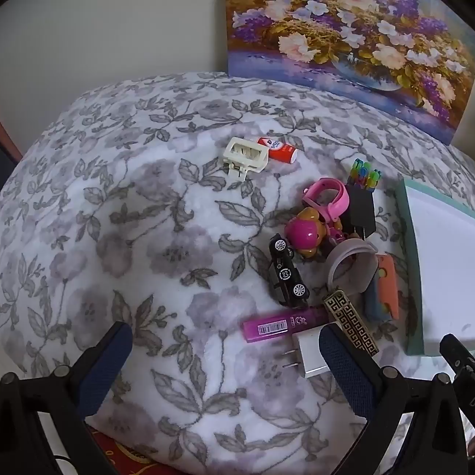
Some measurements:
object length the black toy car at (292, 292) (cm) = 6.6
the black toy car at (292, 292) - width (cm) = 2.5
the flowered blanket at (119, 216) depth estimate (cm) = 25.7
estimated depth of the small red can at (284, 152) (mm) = 258
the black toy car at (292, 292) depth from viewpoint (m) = 0.181
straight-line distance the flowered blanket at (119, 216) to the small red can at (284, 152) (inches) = 8.8
